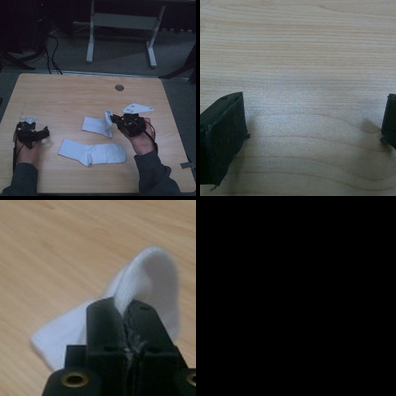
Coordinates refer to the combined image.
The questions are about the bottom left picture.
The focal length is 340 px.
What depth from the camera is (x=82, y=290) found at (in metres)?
0.332

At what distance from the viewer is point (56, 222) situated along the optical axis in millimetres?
404

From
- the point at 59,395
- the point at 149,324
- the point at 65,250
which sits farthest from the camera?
the point at 65,250

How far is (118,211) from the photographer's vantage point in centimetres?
41.7

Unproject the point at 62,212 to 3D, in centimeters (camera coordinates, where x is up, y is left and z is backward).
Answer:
(10.4, 4.4, -41.6)

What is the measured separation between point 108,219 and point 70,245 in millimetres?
65

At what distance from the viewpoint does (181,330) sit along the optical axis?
0.302 meters

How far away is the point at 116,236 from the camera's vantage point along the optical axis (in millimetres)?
387

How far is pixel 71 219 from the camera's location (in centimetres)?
40.8

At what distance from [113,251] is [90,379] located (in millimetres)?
307

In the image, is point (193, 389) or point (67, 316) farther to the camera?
point (67, 316)

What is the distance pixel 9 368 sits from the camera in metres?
0.274

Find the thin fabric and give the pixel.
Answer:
(147, 285)

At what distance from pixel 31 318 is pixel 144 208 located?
0.681 ft

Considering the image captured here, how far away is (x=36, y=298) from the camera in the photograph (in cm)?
32.6

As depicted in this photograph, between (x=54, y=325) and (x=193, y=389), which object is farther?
(x=54, y=325)

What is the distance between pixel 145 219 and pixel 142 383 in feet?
1.154

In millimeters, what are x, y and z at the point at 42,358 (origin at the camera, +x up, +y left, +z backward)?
(-51, 47, -281)
